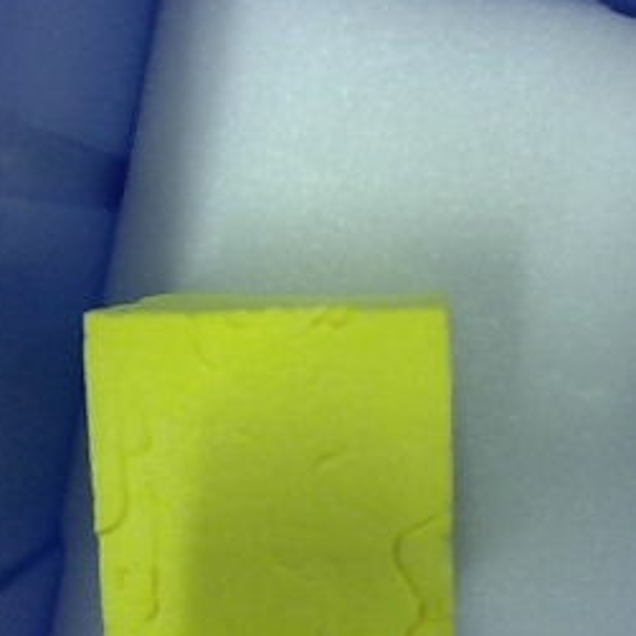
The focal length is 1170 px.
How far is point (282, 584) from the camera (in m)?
0.189
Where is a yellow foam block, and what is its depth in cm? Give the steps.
Pixel: (267, 432)
Edges: (95, 490), (452, 490)
Span in the image = 452 - 95 = 357 px
Real span ≈ 5.7 cm
Distance from the camera = focal length * real span / span in the image = 1170 * 5.7 / 357 = 18.7 cm
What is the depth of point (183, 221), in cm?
24.2
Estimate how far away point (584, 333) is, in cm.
24.2
